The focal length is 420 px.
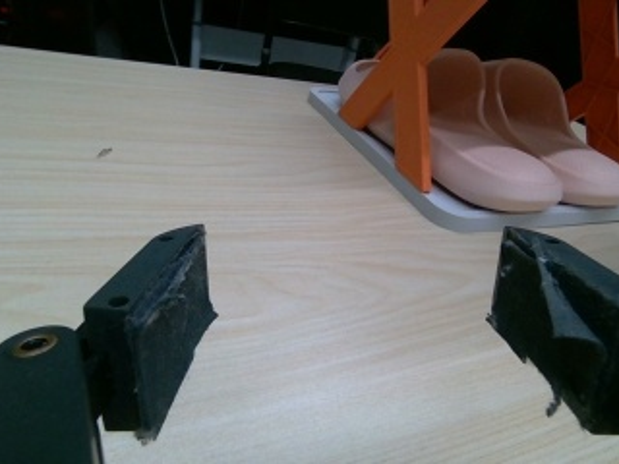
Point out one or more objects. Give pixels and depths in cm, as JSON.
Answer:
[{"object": "slippers", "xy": [488, 136], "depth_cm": 34.1}]

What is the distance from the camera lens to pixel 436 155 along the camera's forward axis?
30.8 cm

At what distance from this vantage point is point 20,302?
163 mm

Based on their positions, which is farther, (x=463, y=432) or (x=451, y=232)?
(x=451, y=232)

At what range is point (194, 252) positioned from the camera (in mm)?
87

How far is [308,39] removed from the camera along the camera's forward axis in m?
1.84

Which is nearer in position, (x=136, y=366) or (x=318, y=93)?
(x=136, y=366)

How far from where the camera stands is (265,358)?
0.17 metres

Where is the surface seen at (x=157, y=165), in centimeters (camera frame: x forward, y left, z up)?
(27.3, 9.8, 4.3)

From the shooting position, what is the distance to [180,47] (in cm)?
195.0

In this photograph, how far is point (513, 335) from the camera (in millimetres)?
95

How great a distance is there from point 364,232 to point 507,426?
12.9cm

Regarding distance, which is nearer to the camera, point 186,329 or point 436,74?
point 186,329

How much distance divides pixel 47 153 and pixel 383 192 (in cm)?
22.1

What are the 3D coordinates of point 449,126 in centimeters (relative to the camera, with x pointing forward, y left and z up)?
(33.4, -11.3, 8.5)

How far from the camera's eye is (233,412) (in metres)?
0.14

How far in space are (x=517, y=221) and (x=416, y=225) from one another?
0.08m

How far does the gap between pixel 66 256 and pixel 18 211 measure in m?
0.04
